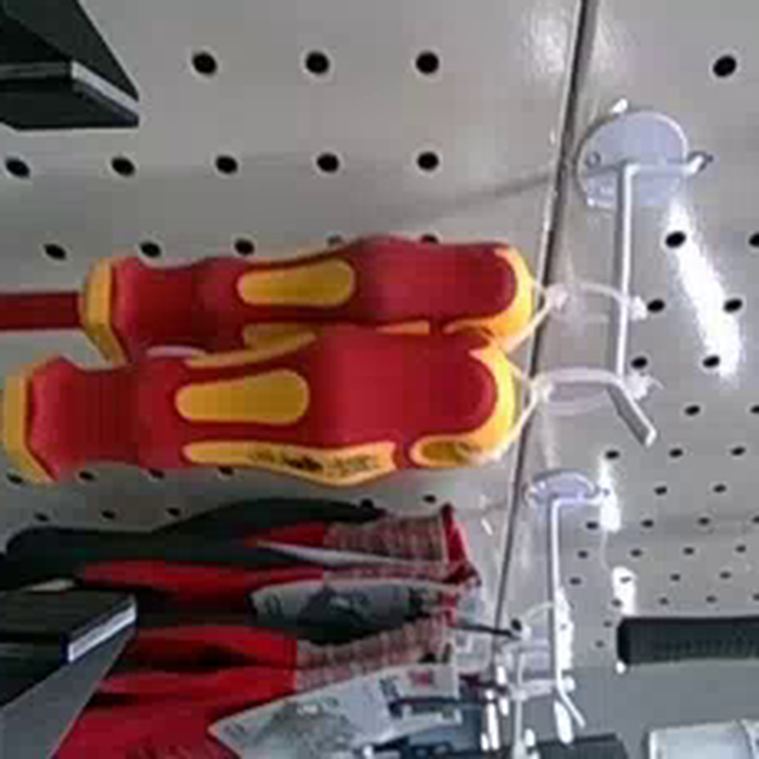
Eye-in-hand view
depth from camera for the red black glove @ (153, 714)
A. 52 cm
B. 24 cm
B
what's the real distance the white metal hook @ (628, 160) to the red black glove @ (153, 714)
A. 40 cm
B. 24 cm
B
